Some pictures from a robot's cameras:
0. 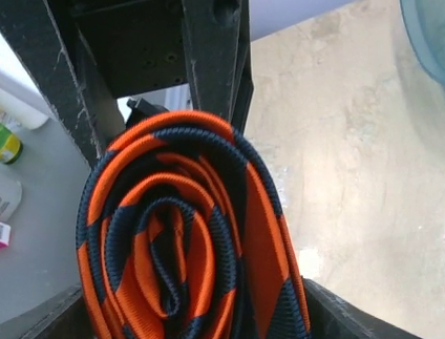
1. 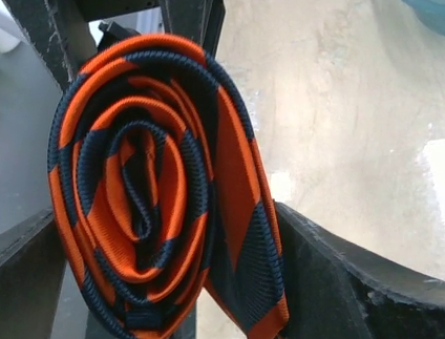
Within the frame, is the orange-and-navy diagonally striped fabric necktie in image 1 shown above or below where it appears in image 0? above
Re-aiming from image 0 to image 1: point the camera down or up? down
